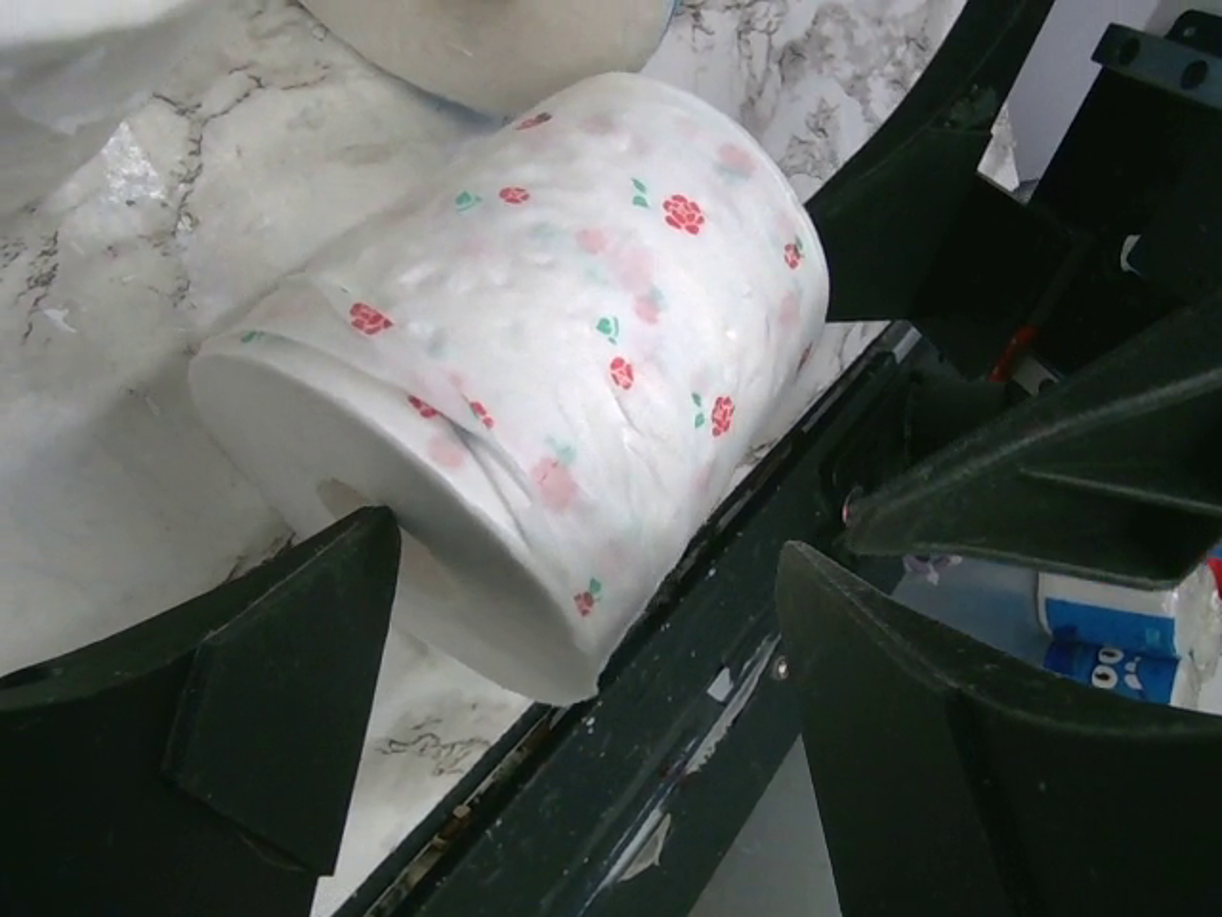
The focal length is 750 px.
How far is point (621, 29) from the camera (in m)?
0.17
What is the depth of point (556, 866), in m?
0.28
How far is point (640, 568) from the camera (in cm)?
14.1
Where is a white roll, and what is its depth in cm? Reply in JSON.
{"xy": [541, 362], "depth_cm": 12.5}
